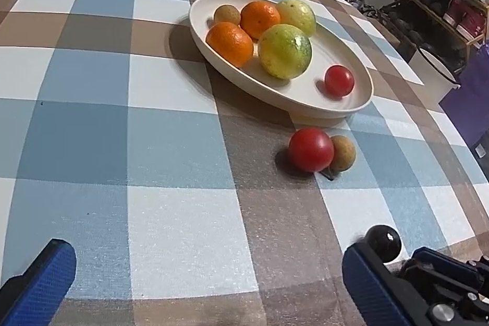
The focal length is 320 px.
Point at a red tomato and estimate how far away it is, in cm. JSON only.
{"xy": [311, 146], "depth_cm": 20.7}
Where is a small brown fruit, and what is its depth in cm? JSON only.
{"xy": [343, 146], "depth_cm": 21.9}
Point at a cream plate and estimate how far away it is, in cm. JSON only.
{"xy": [256, 83], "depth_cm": 22.8}
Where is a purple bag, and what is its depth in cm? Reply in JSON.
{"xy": [476, 111], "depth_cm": 104.4}
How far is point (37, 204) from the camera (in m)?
0.152
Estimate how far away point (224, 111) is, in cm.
24.1
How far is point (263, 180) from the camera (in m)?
0.209
